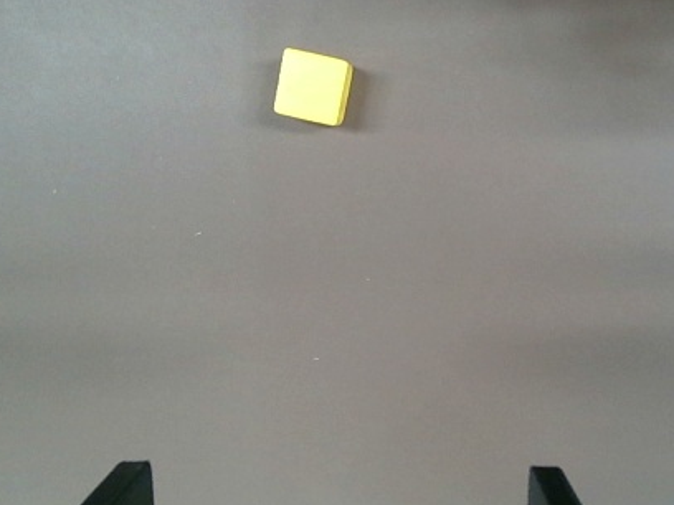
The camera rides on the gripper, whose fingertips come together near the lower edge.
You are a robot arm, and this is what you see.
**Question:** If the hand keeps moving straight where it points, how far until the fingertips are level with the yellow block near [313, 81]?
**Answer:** Close to 34.2 cm.

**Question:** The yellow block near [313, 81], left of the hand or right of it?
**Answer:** I'd say left.

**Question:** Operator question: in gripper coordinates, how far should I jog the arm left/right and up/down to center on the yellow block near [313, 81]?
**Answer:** Shift 4.4 cm left and 14.9 cm up.

